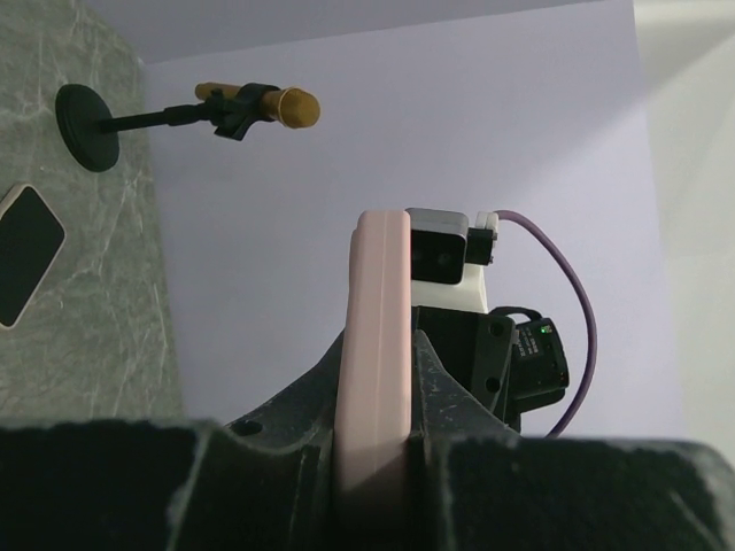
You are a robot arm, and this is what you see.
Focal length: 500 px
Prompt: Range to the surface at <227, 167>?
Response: approx. 88.3 cm

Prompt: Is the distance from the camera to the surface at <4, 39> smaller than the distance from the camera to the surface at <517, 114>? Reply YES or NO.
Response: YES

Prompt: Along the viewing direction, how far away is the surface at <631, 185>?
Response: approx. 86.1 cm

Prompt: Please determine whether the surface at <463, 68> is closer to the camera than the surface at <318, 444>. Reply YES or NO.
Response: NO

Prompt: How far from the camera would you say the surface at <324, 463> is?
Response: approx. 7.0 cm

